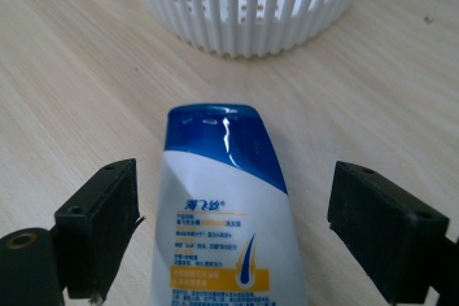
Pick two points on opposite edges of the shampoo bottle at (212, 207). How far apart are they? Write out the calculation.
Physical size ≈ 5.1 cm
Edge pixels: (158, 207), (289, 207)
Size in the image = 289 − 158 = 131 px
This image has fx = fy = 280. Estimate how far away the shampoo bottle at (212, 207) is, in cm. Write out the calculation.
Depth = focal length × physical size ÷ size in the image = 280 × 5.1 ÷ 131 = 10.9 cm
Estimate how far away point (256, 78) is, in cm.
15.5
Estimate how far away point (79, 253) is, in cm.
6.4
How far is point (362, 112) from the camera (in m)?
0.144
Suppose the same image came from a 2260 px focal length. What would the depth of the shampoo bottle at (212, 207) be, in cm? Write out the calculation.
Depth = focal length × physical size ÷ size in the image = 2260 × 5.1 ÷ 131 = 88.0 cm
